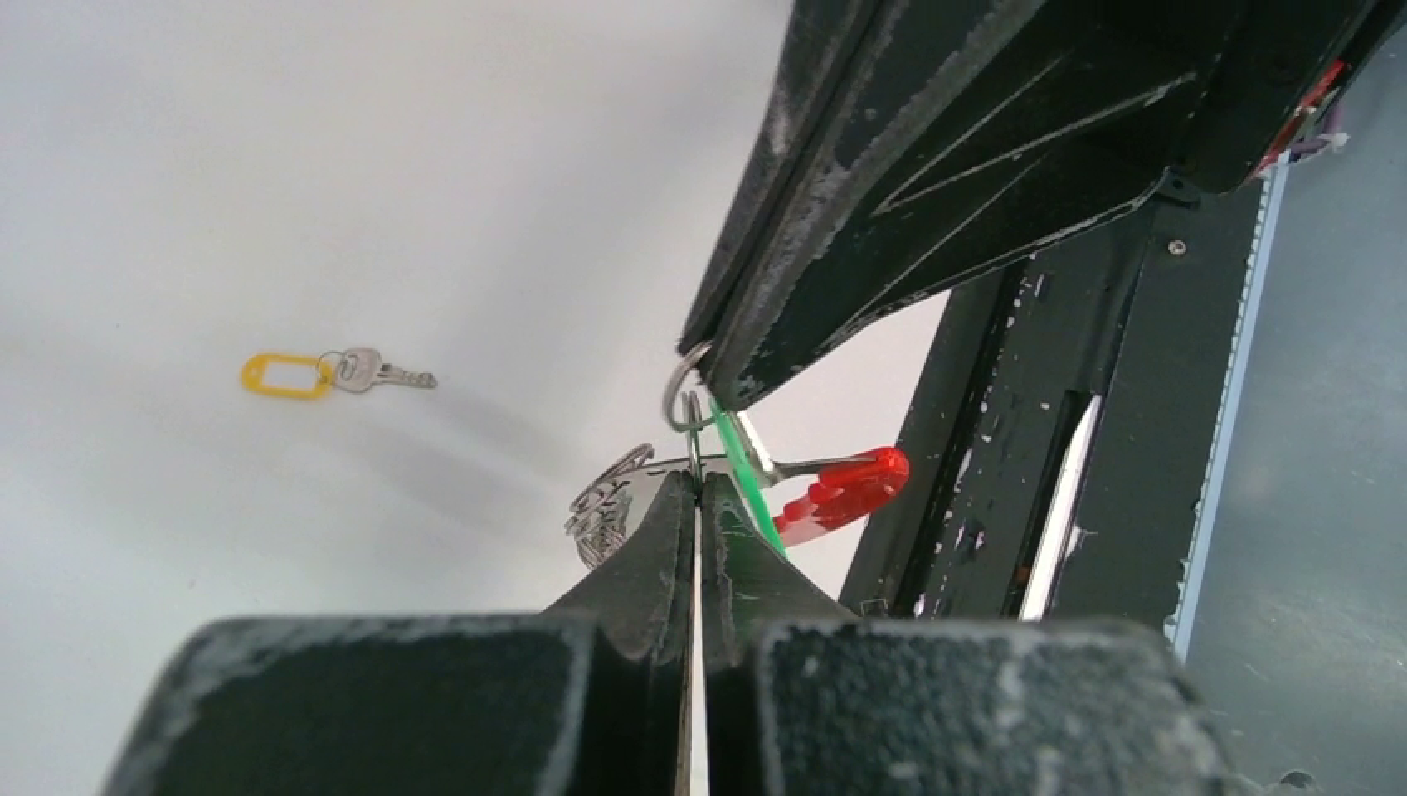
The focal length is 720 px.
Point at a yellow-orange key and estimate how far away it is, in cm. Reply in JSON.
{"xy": [256, 368], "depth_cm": 38.0}
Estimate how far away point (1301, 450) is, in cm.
37.3
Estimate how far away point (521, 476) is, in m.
0.365
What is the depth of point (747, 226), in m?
0.102
